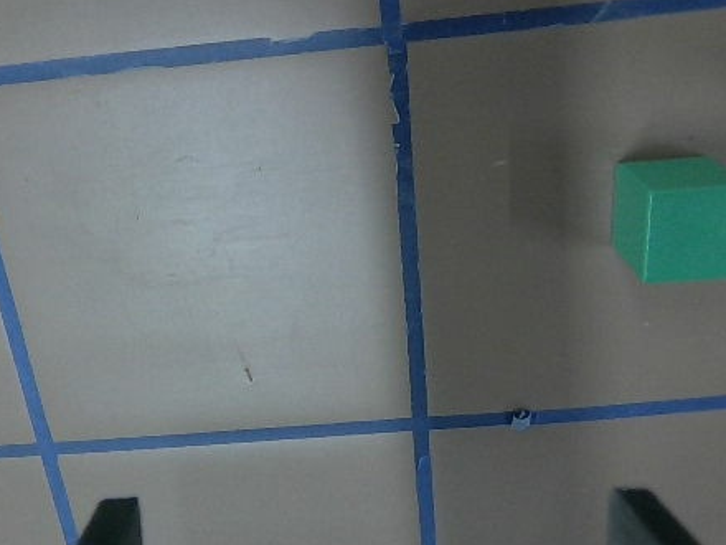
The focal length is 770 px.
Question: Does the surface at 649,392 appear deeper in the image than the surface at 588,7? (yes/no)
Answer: Yes.

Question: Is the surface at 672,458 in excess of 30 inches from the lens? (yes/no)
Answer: No.

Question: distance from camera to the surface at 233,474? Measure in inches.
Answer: Its depth is about 19.6 inches.

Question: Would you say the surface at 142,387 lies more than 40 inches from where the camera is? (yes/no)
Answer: No.

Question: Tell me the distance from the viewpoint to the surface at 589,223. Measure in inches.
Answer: The surface at 589,223 sits about 17.0 inches away.

